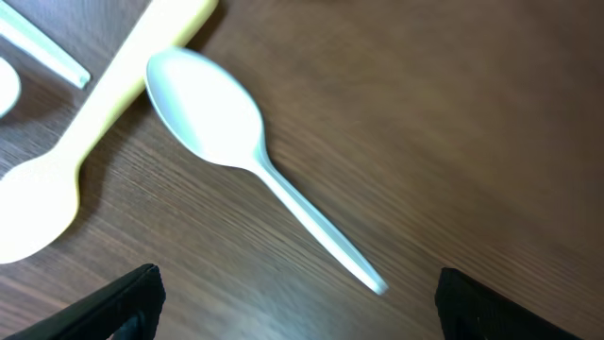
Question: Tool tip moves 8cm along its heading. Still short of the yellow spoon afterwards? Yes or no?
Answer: no

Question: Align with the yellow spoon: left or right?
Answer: left

